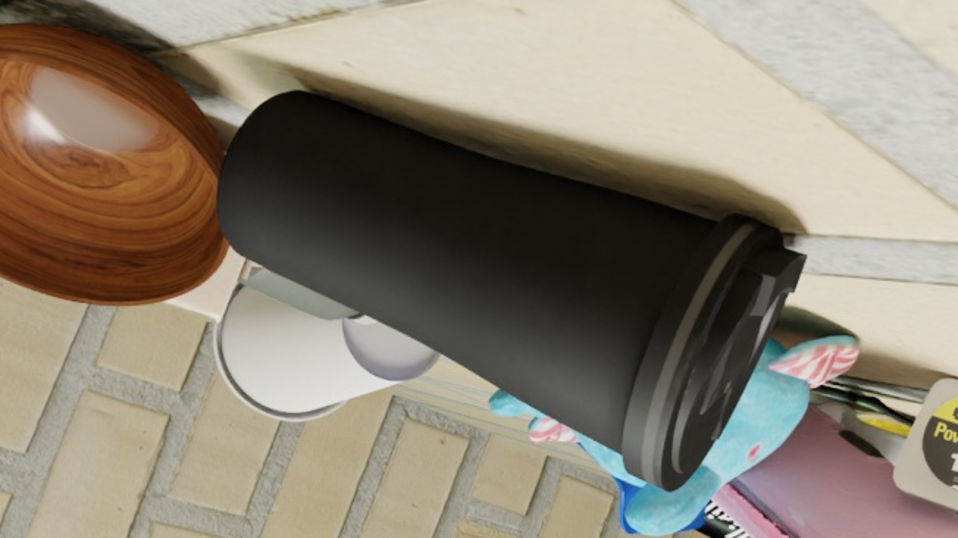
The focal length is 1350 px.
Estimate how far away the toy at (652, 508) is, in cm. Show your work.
Edges: (489, 410), (857, 341)
Real span across the line of sight ~ 18.0 cm
Apparent span = sqrt((857 - 489)**2 + (410 - 341)**2) = 374 px
Depth = focal length * real span / apparent span = 1350 * 18.0 / 374 = 65.0 cm
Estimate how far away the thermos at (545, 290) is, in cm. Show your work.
Edges: (244, 123), (750, 376)
Real span across the line of sight ~ 22.0 cm
Apparent span = sqrt((750 - 244)**2 + (376 - 123)**2) = 566 px
Depth = focal length * real span / apparent span = 1350 * 22.0 / 566 = 52.5 cm
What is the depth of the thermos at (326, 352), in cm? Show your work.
Edges: (225, 306), (431, 367)
Real span across the line of sight ~ 16.4 cm
Apparent span = sqrt((431 - 225)**2 + (367 - 306)**2) = 215 px
Depth = focal length * real span / apparent span = 1350 * 16.4 / 215 = 103.0 cm
